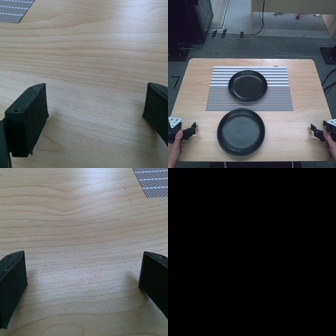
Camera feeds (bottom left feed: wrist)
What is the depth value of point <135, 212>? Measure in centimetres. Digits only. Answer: 14.0
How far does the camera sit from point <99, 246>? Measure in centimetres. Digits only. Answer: 12.0
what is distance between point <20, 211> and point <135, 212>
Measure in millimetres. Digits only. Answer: 103
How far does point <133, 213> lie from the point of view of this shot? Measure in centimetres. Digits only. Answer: 13.9
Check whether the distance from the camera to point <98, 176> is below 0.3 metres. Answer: yes
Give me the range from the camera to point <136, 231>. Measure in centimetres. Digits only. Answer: 13.0
